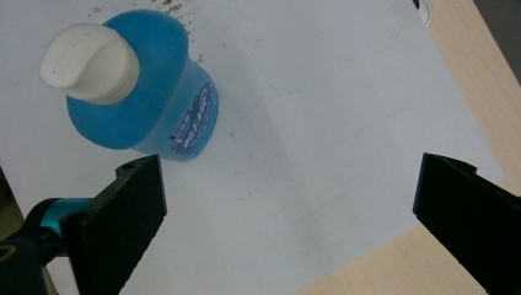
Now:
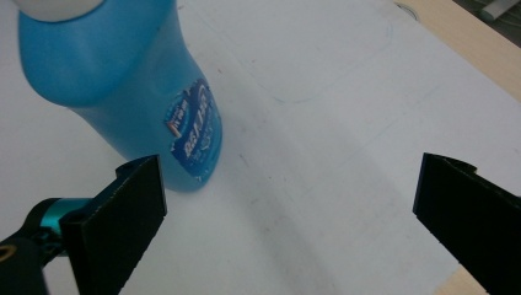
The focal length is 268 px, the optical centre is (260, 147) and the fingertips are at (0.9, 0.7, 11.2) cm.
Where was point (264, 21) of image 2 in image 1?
out of view
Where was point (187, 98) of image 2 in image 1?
[189, 113]
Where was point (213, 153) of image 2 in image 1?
[207, 133]
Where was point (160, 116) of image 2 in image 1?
[167, 136]
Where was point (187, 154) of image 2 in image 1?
[185, 146]
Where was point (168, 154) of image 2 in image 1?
[171, 153]
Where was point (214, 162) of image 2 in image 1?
[207, 139]
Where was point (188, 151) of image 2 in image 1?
[186, 144]
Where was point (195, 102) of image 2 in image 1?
[196, 109]
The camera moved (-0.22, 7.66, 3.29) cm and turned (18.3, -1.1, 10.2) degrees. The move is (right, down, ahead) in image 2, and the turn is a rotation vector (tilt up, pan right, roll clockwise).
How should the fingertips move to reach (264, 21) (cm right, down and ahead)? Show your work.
Same point in image 1: out of view, so can't triangulate
Estimated depth ≈ 31.9 cm
Right of the camera ≈ 0.6 cm
Down from the camera ≈ -15.1 cm
From the fingertips = (right, down, depth) − fingertips = (0.6, -15.1, 31.9) − (0.9, 0.7, 11.2) = (-0.3, -15.8, 20.7) cm
Between the fingers? no
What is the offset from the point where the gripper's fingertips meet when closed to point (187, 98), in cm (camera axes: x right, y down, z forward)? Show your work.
Same point in image 1: (189, 113)
Lens distortion: small
Without the rotation = (189, 113) rotated by (-18.3, 1.1, -10.2) degrees = (196, 212)
Shift in y = 212 − 98 = 114 px
Pixels from centre = 212 − 147 = 65 px
Depth = (focal length × move down − pixels from centre × move ahead) ÷ shift = (268 × 7.66 − 65 × 3.29) ÷ 114 = (2052.88 − 213.85) ÷ 114 = 1839.03 ÷ 114 = 16.1 cm
Right of the camera = (x − centre x) × depth ÷ focal length = (187 − 260) × 16.1 ÷ 268 = -4.4 cm
Down from the camera = (y − centre y) × depth ÷ focal length = (98 − 147) × 16.1 ÷ 268 = -2.9 cm
From the fingertips = (right, down, depth) − fingertips = (-4.4, -2.9, 16.1) − (0.9, 0.7, 11.2) = (-5.3, -3.6, 4.9) cm
Between the fingers? no
